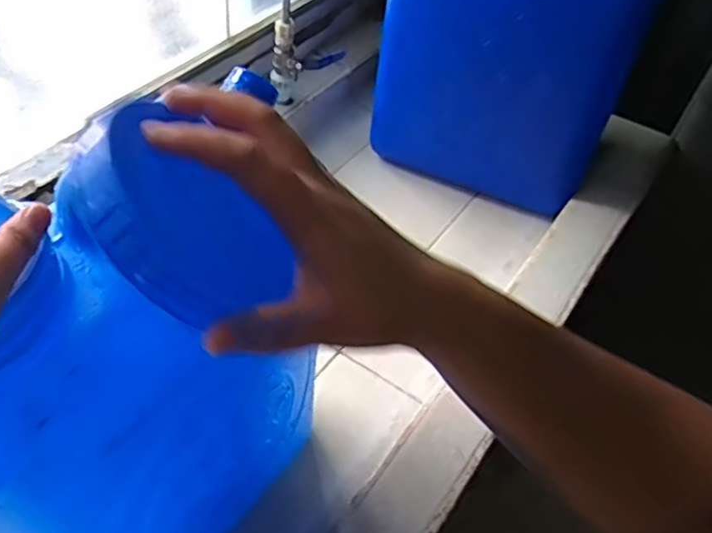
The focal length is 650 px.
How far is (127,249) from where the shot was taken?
238 millimetres

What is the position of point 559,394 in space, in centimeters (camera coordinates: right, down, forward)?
(9.9, 6.3, 33.0)

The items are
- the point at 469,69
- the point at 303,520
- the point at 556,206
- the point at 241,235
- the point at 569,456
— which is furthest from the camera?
the point at 556,206

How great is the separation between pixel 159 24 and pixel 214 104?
2005 mm

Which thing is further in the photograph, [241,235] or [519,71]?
[519,71]

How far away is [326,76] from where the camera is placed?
1.097m

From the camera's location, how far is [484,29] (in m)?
0.866

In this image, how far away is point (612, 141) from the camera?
1.019 meters

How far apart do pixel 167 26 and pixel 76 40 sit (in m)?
0.368

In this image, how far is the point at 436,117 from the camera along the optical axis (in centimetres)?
97.8

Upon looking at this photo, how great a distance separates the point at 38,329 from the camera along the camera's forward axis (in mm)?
310

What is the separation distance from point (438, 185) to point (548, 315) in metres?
0.303

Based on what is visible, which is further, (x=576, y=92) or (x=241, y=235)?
(x=576, y=92)

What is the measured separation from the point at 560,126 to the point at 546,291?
0.277 m

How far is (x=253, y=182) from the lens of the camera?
0.903 feet

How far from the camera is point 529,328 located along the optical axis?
0.331 meters

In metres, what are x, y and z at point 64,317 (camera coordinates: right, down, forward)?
(-0.150, 0.026, 0.319)

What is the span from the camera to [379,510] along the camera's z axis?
2.025ft

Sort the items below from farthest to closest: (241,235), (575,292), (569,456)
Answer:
(575,292) > (569,456) > (241,235)

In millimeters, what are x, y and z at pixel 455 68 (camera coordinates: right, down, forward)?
(136, -278, 921)

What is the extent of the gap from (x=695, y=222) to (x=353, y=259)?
1093 mm

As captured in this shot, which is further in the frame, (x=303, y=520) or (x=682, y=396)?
(x=303, y=520)

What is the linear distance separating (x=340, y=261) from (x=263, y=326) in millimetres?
48
